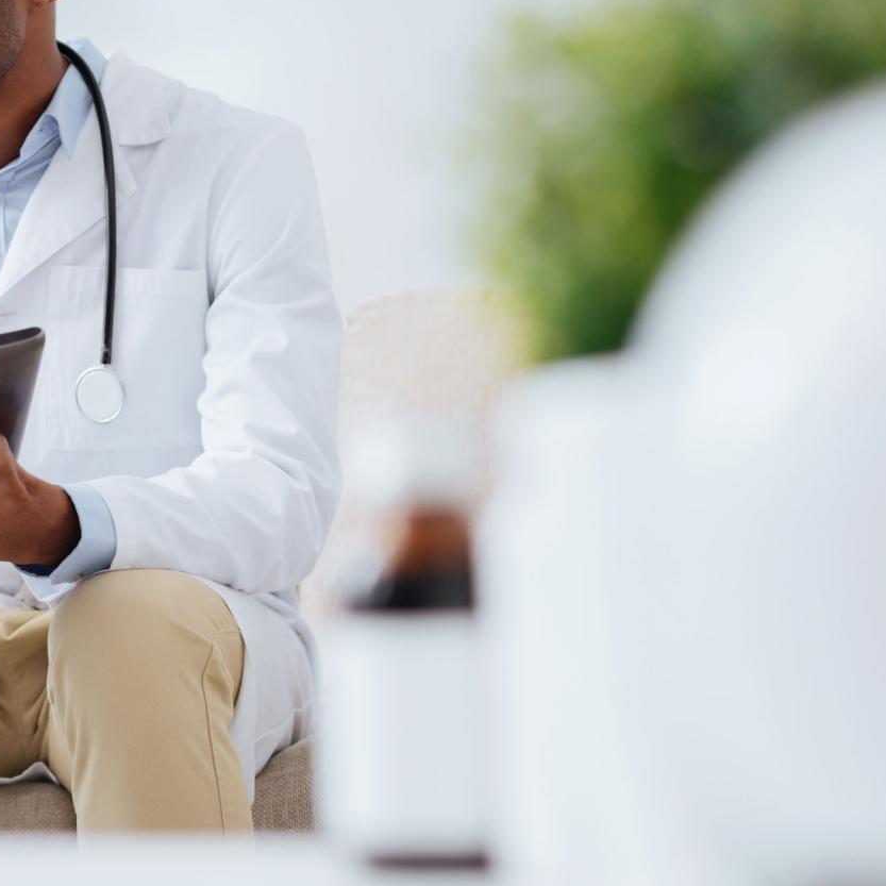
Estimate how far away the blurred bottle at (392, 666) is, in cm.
159.8
